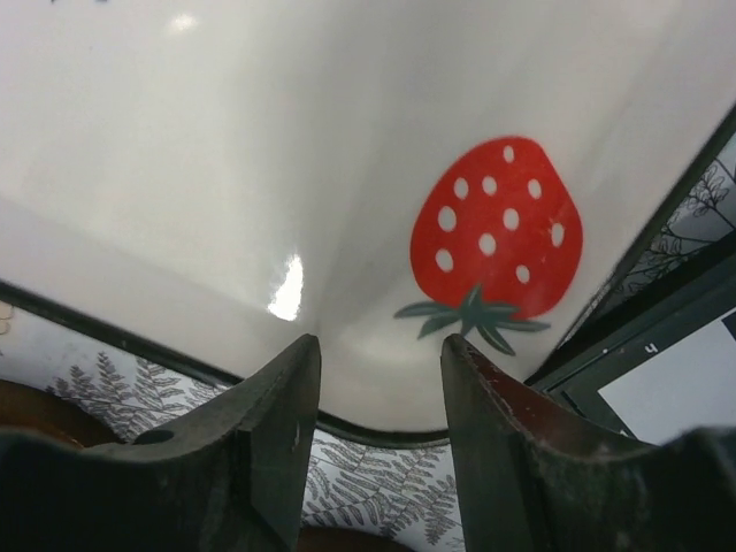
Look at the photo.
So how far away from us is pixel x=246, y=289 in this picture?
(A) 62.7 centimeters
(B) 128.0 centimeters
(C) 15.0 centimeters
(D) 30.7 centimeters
(C) 15.0 centimeters
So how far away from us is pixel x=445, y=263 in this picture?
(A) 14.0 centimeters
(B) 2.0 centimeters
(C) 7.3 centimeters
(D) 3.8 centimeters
(A) 14.0 centimeters
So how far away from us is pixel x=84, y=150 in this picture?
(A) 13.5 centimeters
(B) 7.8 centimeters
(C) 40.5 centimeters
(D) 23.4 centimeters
(A) 13.5 centimeters
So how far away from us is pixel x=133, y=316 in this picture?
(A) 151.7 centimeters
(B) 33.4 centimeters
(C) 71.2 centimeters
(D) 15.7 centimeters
(D) 15.7 centimeters
